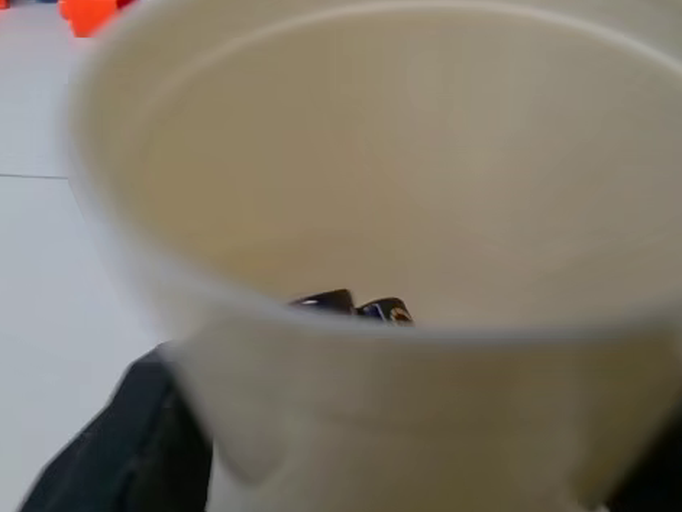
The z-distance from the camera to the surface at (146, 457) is 2.4 inches.
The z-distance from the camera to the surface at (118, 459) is 2.4 inches.
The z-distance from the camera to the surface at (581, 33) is 3.3 inches.
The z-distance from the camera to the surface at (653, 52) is 3.2 inches.
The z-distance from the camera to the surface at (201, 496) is 2.9 inches.
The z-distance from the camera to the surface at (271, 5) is 3.4 inches.
